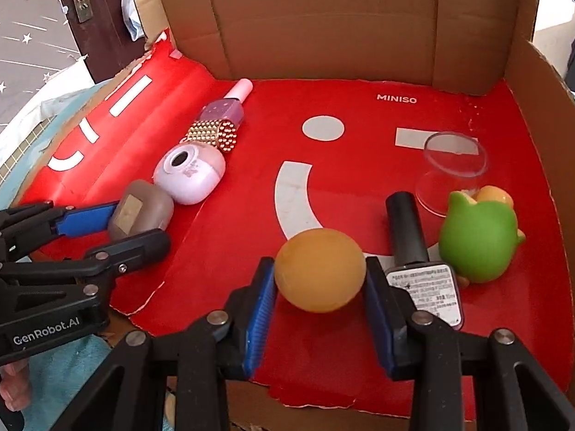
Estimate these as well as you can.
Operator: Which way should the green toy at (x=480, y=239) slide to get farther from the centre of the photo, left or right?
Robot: right
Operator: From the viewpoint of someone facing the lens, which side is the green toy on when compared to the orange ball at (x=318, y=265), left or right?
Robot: left
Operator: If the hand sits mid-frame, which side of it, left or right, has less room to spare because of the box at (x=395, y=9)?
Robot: right
